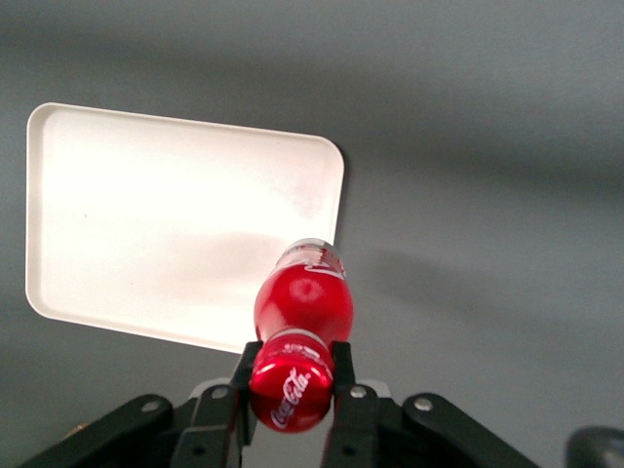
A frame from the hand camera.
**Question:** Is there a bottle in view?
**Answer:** yes

